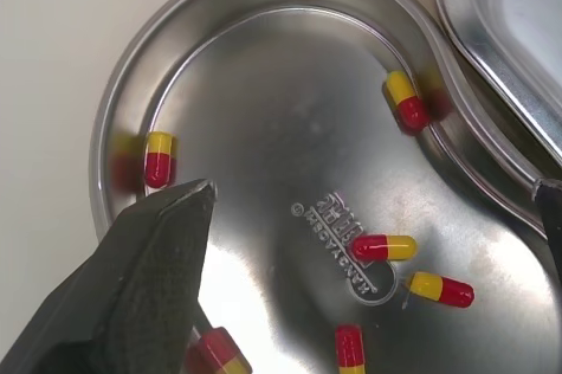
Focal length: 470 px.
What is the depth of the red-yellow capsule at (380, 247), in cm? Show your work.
True size ≈ 2.0 cm
Edge pixels: (351, 247), (417, 247)
Size in the image = 417 - 351 = 66 px
Distance from the camera = focal length × true size / size in the image = 470 × 2.0 / 66 = 14.2 cm
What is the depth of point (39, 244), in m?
0.14
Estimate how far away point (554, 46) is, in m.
0.16
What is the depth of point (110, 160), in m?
0.14
